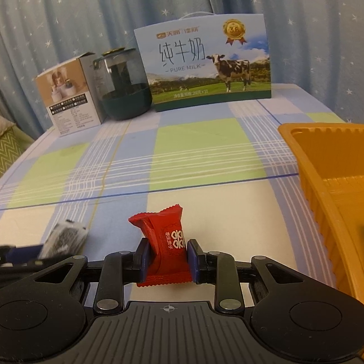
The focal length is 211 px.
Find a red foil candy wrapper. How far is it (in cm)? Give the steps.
Pixel: (166, 246)
Edges: (155, 212), (164, 284)
Size in the image = sqrt((164 - 155)**2 + (284 - 212)**2) = 73 px
Physical size ~ 5.0 cm
Depth = focal length * physical size / size in the image = 211 * 5.0 / 73 = 14.5 cm
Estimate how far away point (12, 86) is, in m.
0.897
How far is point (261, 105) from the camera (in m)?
0.378
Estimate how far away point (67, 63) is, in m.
0.370
